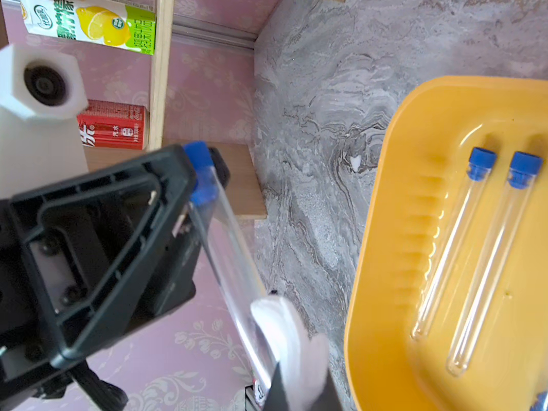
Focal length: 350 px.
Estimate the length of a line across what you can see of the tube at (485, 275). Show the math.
True span: about 16.2 cm
Endpoints: (450, 373), (529, 154)
Apparent span = sqrt((529 - 450)^2 + (373 - 154)^2) = 233 px
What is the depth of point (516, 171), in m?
0.215
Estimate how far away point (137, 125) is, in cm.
52.0
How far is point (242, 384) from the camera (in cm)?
75.0
